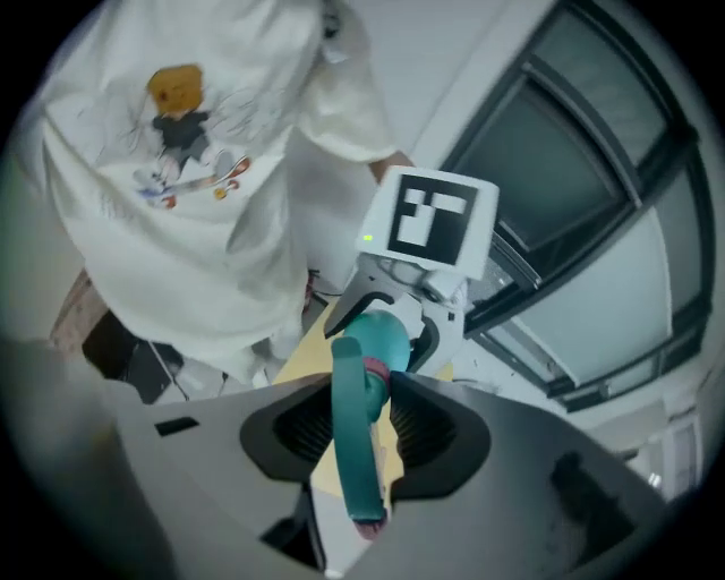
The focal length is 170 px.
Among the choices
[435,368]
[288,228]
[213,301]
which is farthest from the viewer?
[288,228]

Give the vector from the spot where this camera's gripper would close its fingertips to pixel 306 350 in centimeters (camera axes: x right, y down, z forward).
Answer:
(-18.9, 14.5, 42.3)

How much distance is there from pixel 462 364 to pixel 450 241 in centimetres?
152.4

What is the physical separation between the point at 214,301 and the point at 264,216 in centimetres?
14.1

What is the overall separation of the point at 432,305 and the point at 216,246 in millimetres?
238

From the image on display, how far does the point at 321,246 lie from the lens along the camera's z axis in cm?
95.9

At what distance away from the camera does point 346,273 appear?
1.041 metres

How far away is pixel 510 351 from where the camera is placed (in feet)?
4.788

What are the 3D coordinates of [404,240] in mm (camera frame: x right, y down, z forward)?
(25, -32, 107)

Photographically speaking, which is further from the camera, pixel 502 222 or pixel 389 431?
pixel 502 222

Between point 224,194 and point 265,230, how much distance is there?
83mm

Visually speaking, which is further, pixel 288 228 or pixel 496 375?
pixel 496 375

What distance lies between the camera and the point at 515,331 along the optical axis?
142.5 cm

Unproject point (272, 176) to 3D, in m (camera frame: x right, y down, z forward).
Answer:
(-0.124, -0.152, 0.185)

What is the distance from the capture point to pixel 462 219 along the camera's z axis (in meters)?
0.090

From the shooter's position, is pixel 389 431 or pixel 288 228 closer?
pixel 288 228

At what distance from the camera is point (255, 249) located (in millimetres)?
214

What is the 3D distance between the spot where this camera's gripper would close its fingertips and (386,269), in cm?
8.5

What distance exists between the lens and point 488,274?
4.147ft

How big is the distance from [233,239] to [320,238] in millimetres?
794

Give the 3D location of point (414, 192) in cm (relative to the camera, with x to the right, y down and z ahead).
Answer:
(3.0, -6.0, 9.4)

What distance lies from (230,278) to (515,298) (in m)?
1.492

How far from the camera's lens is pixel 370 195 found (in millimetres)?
678

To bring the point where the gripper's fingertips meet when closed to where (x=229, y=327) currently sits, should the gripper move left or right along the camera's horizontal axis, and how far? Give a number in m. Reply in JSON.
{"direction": "left", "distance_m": 0.234}

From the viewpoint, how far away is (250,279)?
23.1 cm

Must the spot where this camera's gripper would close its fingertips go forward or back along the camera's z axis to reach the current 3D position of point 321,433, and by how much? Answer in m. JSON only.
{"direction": "back", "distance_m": 0.024}

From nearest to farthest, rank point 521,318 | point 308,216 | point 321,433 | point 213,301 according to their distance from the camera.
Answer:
1. point 321,433
2. point 213,301
3. point 308,216
4. point 521,318
